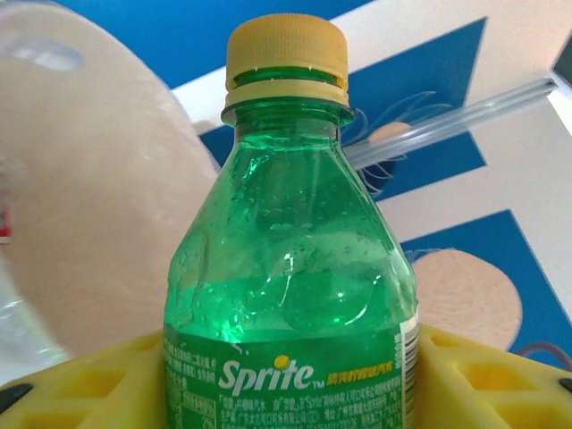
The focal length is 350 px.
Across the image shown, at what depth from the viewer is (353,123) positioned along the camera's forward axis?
0.773 metres

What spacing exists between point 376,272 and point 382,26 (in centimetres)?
59.5

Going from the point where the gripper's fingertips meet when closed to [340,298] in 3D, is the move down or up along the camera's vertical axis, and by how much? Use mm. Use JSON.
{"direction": "up", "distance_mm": 19}

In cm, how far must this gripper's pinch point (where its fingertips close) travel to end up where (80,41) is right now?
25.5

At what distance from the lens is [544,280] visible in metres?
0.694

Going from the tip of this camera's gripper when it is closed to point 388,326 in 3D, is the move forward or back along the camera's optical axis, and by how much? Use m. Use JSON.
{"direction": "back", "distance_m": 0.027}

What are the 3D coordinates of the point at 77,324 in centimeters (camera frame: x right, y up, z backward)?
(-21.6, -11.5, -36.0)

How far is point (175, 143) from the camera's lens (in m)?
0.345

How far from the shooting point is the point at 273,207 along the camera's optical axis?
7.2cm

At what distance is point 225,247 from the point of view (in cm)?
7.0

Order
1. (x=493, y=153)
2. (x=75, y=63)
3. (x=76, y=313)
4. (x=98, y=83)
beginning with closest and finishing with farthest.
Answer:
(x=75, y=63)
(x=98, y=83)
(x=76, y=313)
(x=493, y=153)

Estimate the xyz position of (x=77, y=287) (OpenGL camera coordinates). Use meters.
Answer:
(-0.225, -0.079, -0.375)

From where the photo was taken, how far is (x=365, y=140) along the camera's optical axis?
2.780 feet

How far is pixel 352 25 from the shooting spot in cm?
54.4

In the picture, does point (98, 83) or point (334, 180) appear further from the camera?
point (98, 83)

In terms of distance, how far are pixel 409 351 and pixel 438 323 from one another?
74.3cm

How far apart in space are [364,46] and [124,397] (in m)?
0.631

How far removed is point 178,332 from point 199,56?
54.1 cm

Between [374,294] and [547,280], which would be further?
[547,280]

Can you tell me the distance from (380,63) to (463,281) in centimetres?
47.4

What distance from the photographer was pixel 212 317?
6.4 cm

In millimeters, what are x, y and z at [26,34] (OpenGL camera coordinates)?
(-150, 103, -201)

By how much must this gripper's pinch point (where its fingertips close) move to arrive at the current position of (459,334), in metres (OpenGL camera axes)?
(0.350, -0.210, -0.615)

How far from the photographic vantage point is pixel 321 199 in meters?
0.074

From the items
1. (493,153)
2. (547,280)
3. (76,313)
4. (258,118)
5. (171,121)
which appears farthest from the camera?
(493,153)

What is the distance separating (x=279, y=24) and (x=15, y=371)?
5.96 inches

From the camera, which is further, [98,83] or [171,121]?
[171,121]
